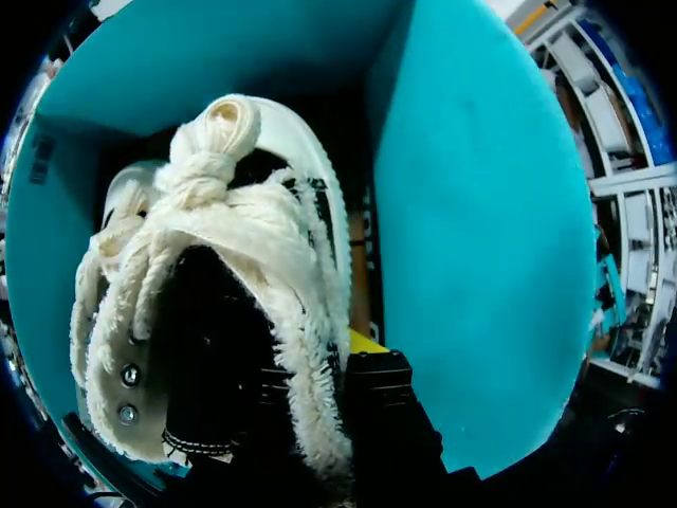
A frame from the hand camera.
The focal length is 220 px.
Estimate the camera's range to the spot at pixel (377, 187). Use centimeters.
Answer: 14.3
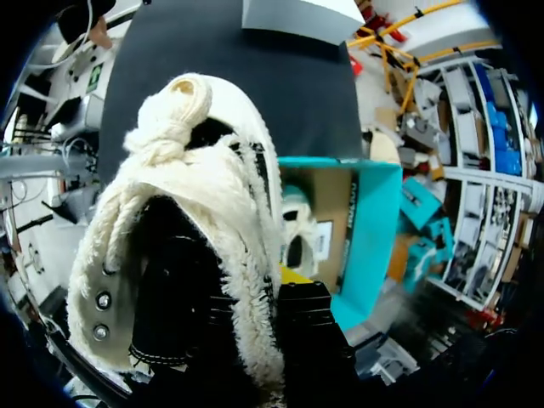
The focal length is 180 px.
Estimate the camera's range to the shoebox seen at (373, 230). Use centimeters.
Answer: 37.4
